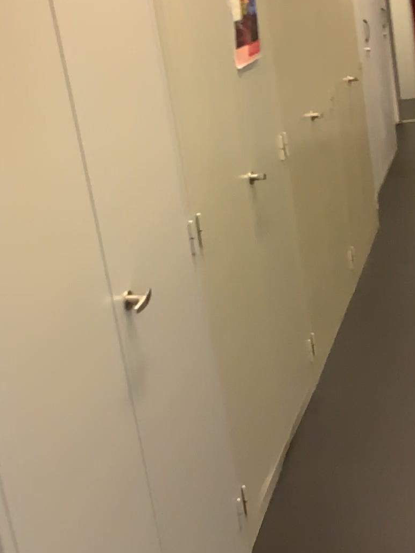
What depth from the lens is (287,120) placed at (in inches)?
128

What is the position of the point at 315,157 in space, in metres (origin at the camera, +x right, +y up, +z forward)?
(0.46, 0.51, 3.68)

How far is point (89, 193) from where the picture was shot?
1699 millimetres

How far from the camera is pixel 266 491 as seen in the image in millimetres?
2742

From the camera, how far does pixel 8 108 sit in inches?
56.3

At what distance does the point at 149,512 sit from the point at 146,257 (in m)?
0.55

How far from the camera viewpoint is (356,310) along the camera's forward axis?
13.2ft

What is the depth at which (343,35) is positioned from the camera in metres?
4.87

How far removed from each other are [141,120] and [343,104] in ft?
8.94

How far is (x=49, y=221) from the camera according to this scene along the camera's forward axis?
154 centimetres

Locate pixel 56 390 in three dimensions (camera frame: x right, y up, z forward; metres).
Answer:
(-0.27, -0.20, 1.56)

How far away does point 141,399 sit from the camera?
6.26 ft

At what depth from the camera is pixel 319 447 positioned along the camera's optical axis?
9.72ft

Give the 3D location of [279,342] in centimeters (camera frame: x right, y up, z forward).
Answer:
(24, -22, 300)
